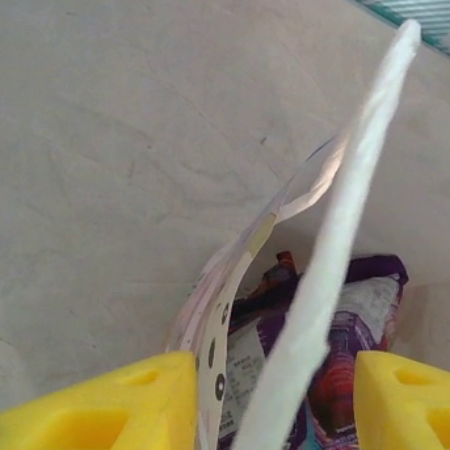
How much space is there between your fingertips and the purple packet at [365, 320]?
177 mm, roughly.
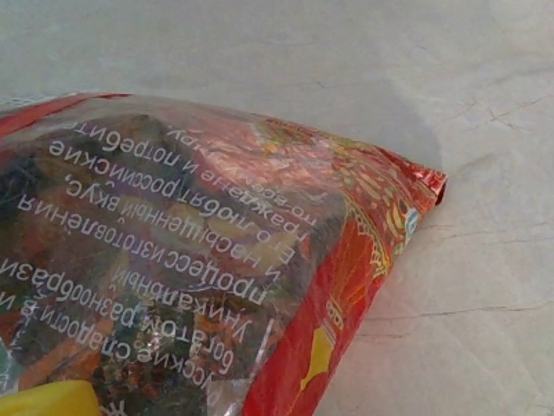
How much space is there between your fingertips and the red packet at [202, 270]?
54 mm, roughly.
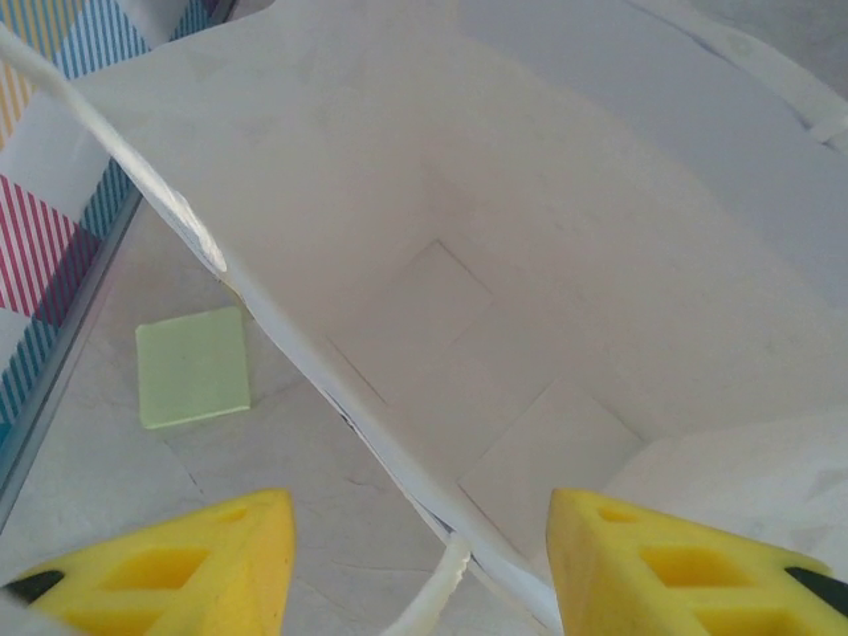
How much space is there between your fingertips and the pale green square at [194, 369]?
332 mm, roughly.
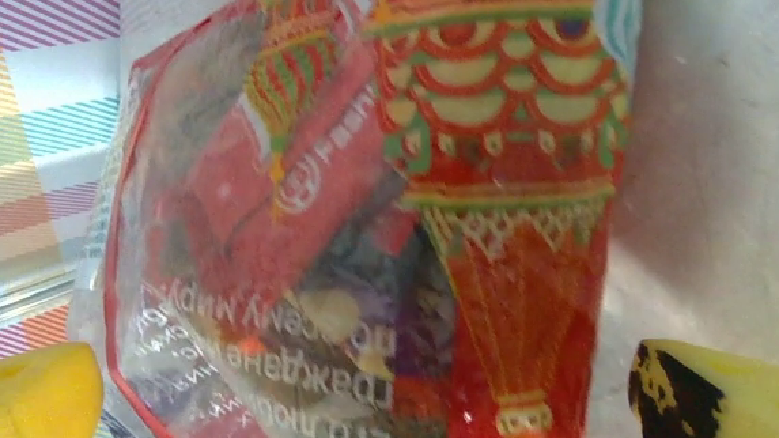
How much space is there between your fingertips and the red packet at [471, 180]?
40 mm, roughly.
